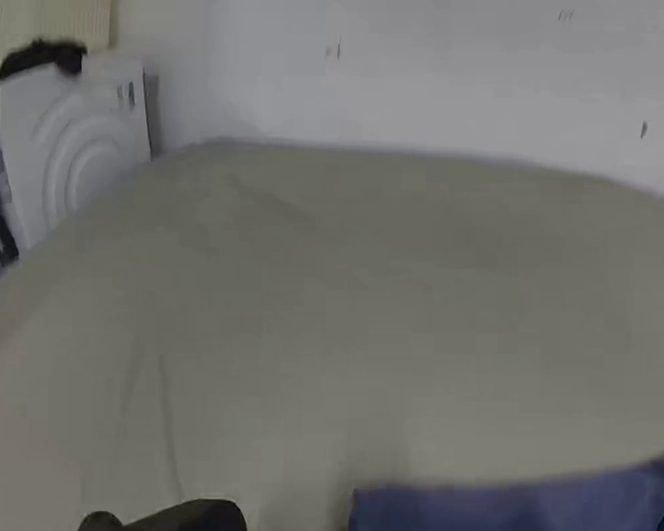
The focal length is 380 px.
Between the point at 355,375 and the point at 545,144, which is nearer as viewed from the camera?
the point at 355,375

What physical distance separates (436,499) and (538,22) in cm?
114.9

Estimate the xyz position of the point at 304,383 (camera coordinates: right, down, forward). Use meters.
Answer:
(-0.024, 0.091, 0.294)

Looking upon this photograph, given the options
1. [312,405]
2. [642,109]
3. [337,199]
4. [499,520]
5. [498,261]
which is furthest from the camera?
[642,109]

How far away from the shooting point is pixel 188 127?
1.24 metres

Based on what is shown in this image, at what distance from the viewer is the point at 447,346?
1.036 ft

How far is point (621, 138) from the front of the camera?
2.894 feet

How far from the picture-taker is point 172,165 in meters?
0.96

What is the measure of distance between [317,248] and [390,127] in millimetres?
726

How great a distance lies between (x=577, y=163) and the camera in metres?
0.96

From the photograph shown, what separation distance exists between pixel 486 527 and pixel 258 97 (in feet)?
4.01

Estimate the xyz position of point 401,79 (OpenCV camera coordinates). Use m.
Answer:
(0.161, -0.536, 1.010)

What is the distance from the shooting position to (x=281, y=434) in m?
0.25

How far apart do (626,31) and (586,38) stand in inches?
5.35

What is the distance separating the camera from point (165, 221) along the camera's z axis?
0.61 m

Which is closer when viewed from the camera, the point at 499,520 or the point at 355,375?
the point at 499,520

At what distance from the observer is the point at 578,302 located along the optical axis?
14.33 inches

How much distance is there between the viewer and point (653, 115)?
0.81m

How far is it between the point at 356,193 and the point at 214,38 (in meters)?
0.85

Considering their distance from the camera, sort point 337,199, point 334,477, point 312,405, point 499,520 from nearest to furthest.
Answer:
point 499,520, point 334,477, point 312,405, point 337,199

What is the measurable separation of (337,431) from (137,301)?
0.30 metres

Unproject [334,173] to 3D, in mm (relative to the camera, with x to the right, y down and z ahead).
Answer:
(-1, -193, 796)
